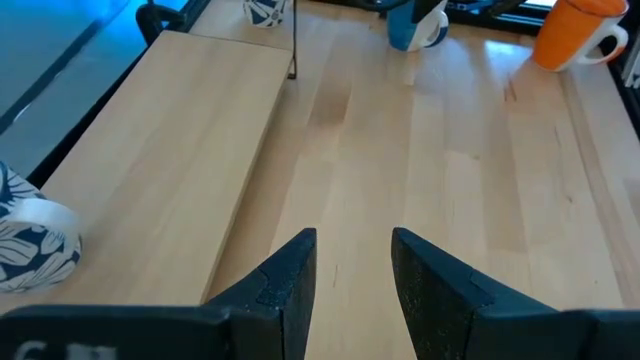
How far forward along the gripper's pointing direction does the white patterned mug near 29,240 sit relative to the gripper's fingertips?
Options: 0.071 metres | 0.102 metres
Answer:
0.102 metres
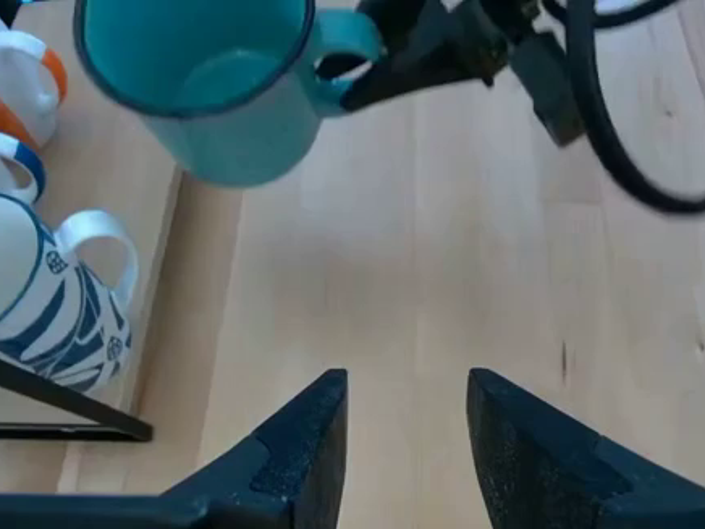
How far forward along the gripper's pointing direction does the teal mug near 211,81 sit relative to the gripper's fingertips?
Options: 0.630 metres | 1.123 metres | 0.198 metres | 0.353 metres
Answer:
0.198 metres
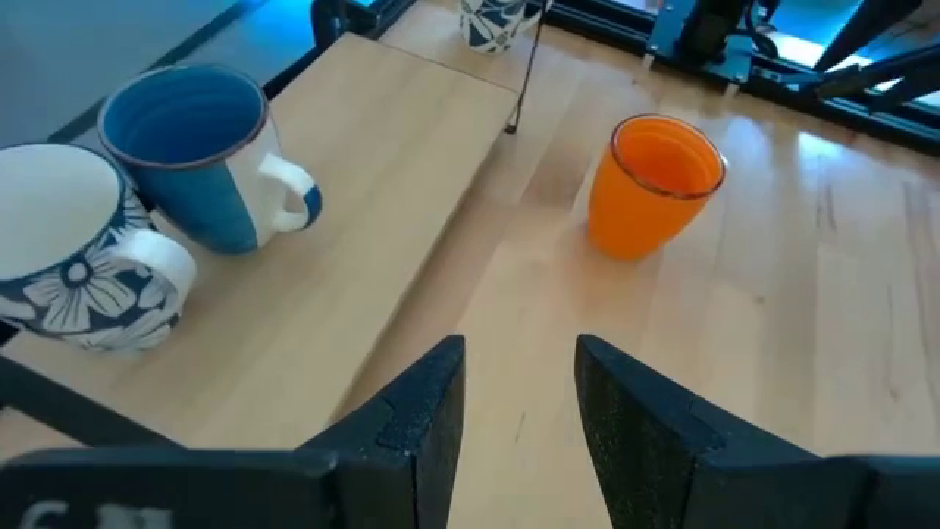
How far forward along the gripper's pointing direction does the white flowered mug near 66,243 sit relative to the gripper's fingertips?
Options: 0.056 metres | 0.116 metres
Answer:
0.116 metres
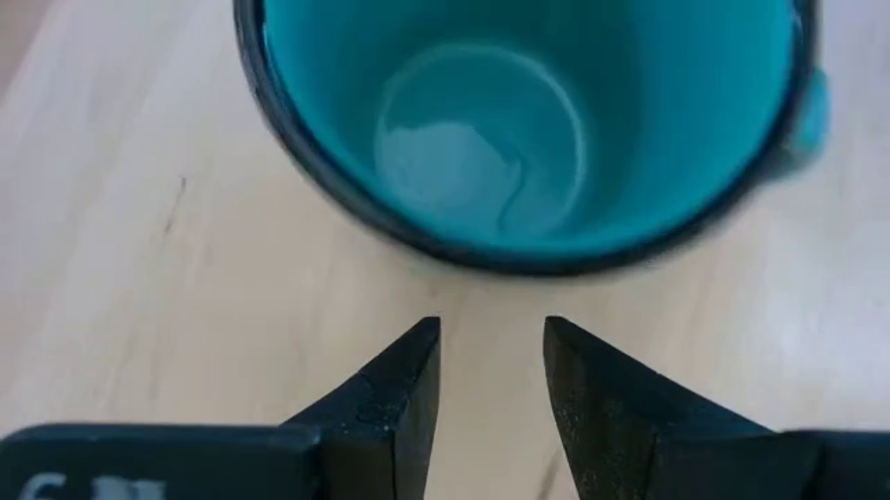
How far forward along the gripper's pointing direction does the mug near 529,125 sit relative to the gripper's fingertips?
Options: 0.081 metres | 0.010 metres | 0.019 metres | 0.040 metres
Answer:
0.081 metres
